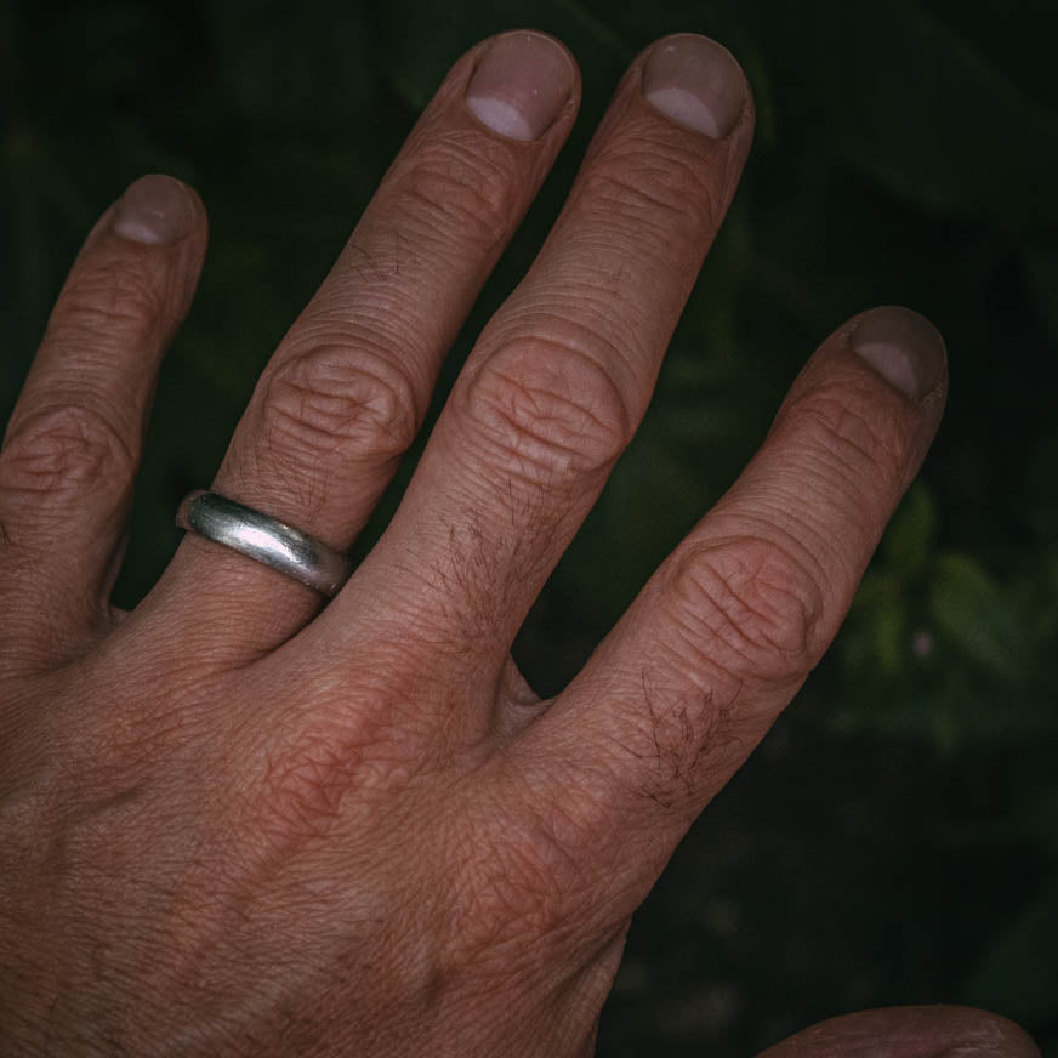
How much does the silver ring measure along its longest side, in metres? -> 0.022 meters
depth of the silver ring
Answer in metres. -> 0.204 meters
